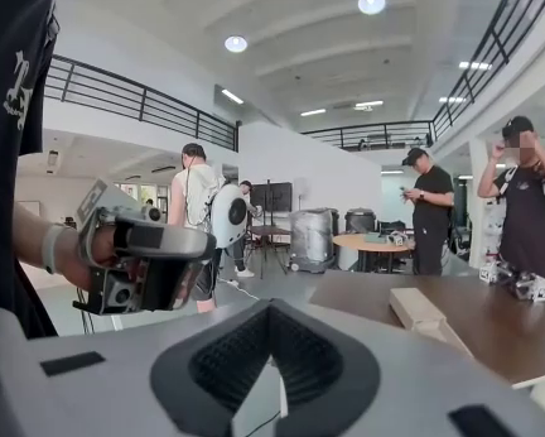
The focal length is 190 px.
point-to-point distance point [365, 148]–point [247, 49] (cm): 463
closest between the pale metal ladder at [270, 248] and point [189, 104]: Not visible
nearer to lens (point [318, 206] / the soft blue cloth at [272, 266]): No soft blue cloth in this image
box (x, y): [415, 305]
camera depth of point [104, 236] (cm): 16
